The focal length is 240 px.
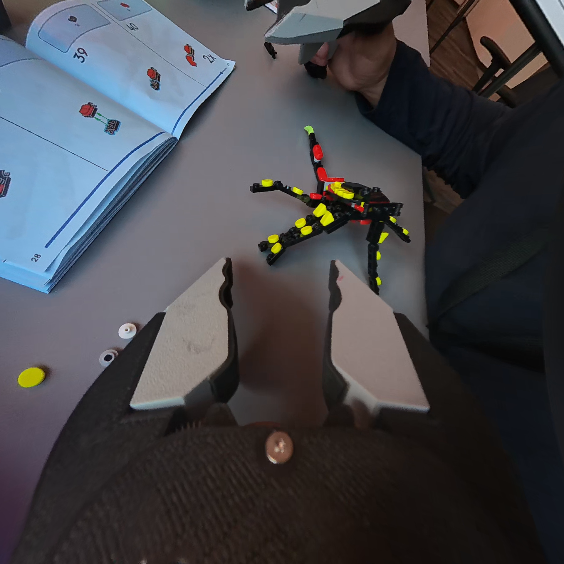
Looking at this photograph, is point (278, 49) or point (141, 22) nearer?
point (141, 22)

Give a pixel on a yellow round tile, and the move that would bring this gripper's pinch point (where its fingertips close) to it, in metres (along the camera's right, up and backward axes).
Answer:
(31, 377), offset (-0.108, -0.056, 0.050)

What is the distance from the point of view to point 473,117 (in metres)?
0.306

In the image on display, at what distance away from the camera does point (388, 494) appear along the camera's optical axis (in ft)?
0.142

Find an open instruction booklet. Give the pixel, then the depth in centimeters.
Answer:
(91, 122), 14.0 centimeters

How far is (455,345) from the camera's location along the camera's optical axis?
213 mm

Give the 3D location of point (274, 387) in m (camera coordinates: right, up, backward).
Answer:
(-0.005, -0.065, -0.146)

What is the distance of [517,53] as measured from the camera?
3237 mm

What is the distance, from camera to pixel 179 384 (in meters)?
0.066

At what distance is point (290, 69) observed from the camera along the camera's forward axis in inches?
11.19

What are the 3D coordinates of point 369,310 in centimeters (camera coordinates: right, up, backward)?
(3.4, -1.1, -9.2)

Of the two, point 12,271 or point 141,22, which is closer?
point 12,271

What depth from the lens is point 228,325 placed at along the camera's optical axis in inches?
3.41

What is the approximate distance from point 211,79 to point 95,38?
8.4 centimetres

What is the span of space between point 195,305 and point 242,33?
0.340m

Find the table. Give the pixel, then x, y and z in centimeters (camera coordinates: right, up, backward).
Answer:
(195,195), at (-6.3, 6.3, -17.1)

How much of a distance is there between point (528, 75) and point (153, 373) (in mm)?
5532

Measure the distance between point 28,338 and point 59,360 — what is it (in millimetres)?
17

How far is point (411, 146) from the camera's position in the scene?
1.104ft

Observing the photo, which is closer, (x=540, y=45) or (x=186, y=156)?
(x=186, y=156)
